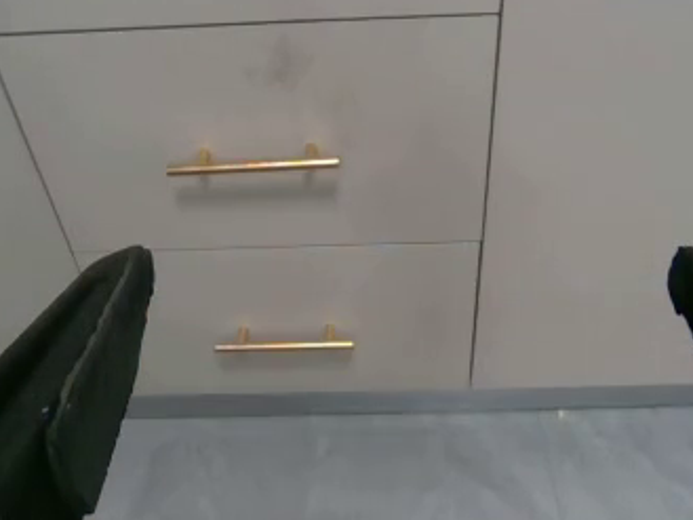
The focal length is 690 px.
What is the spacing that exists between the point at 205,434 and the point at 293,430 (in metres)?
0.119

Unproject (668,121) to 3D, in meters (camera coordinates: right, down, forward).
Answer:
(0.295, -0.127, 0.624)

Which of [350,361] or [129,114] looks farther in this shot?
[350,361]

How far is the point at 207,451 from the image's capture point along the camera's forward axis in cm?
90.1

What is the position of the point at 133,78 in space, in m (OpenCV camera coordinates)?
(-0.183, -0.157, 0.608)

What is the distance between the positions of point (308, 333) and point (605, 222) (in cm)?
35.6

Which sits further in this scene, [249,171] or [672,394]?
[672,394]

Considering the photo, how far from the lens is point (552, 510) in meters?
0.801

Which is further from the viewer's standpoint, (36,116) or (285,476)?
(285,476)

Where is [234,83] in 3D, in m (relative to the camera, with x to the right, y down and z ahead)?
(-0.096, -0.154, 0.609)

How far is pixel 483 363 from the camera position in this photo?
85.4 centimetres

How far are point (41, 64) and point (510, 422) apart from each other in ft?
2.205

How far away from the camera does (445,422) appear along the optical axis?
897 millimetres

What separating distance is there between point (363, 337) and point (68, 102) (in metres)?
0.409

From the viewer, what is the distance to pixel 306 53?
58.9cm

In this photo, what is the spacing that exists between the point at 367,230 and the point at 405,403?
0.303 m

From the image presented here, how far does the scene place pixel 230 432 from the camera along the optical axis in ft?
3.009

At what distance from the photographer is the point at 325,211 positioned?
0.698 m

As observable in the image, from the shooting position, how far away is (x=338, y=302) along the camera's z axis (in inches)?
30.88

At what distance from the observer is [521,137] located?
2.096ft

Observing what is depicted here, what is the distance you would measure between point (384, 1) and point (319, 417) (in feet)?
1.834
